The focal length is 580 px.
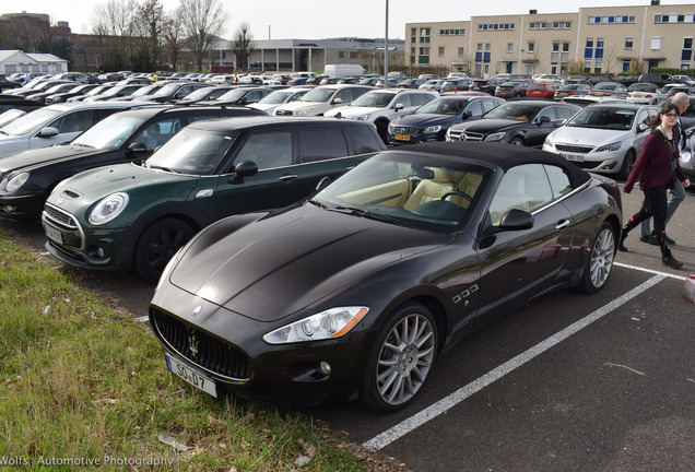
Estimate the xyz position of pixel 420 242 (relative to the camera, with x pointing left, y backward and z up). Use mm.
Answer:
(-505, -4023, -42)

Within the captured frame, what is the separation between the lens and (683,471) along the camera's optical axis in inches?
124

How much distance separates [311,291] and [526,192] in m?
2.34

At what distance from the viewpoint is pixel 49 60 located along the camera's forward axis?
73188 mm

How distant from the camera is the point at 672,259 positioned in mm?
6773

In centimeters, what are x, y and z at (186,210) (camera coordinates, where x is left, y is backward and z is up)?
(172, -617, 27)

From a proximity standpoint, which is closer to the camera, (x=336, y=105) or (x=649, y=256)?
(x=649, y=256)

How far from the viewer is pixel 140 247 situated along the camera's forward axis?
5.93 meters

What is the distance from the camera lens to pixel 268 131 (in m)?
6.92

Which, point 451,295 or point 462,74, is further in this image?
point 462,74

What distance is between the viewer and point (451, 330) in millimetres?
4004

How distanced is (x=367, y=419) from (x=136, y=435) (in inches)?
54.4

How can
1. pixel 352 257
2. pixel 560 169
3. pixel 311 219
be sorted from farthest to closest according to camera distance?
1. pixel 560 169
2. pixel 311 219
3. pixel 352 257

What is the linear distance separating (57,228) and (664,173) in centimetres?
673

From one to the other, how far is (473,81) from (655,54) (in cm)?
4742

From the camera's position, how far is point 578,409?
377 cm

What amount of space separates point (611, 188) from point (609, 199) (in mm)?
242

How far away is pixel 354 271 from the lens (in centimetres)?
358

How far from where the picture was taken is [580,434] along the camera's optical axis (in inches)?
137

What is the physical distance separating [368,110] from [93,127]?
1030 cm

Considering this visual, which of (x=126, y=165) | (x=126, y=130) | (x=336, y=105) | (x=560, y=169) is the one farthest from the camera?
(x=336, y=105)

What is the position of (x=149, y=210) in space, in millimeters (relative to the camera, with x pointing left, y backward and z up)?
(2022, -5906, 262)

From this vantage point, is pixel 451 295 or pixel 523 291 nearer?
pixel 451 295
